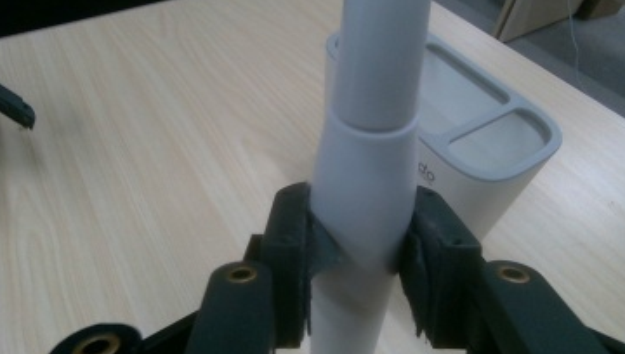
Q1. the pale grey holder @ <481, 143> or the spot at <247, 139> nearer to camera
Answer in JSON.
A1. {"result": "pale grey holder @ <481, 143>"}

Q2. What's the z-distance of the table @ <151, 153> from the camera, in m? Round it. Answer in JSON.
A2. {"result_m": 0.33}

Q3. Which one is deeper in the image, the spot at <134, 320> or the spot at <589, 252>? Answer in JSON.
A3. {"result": "spot at <589, 252>"}

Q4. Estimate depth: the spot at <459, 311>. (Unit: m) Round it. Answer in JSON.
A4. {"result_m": 0.07}

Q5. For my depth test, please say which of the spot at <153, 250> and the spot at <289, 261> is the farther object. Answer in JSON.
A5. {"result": "spot at <153, 250>"}

